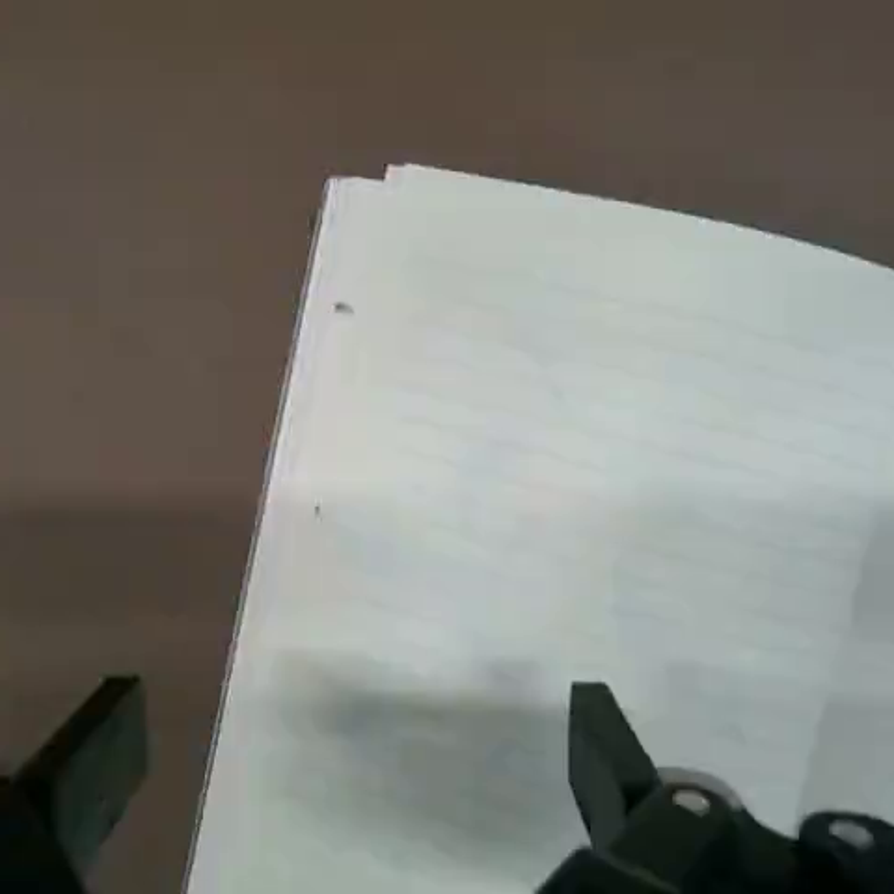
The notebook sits 9 cm from the gripper's fingertips.
